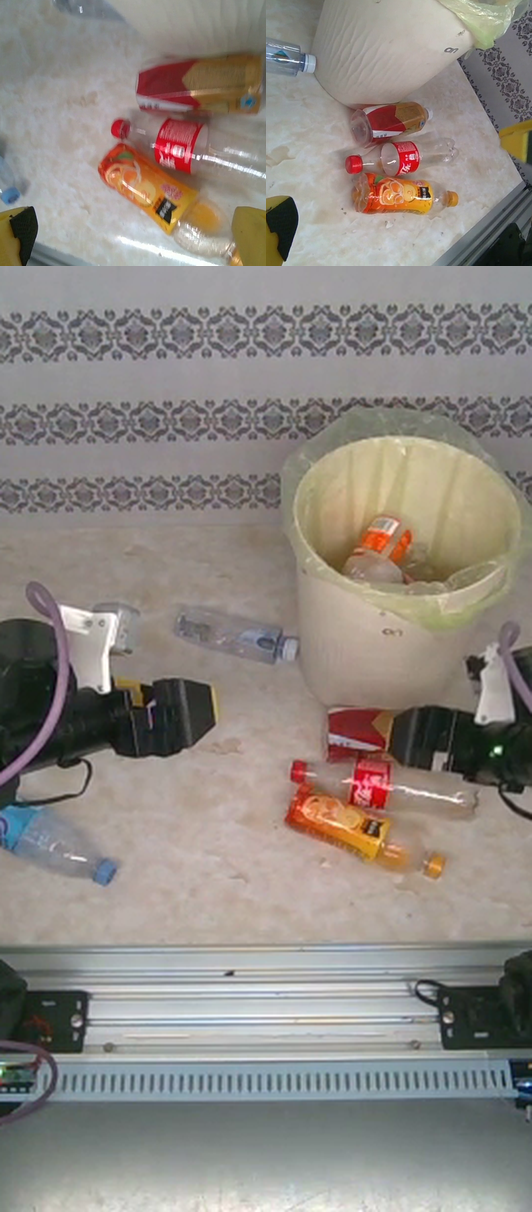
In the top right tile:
Need the left-right offset of the bin at column 387, row 36 wrt the fingertips. [metres]
Left 0.035 meters.
If the end effector travels 0.5 meters straight along where it's pointed, does it stop short of the bottles at column 399, row 158?
Nope.
gripper to the bottles at column 399, row 158: go left or go right?
Left.
Distance from the jaw tips to the bin at column 387, row 36 along the approach axis? [metres]
~0.255 meters.
To line the tool tip up with the bin at column 387, row 36, do you move up or down in the image?
Up.
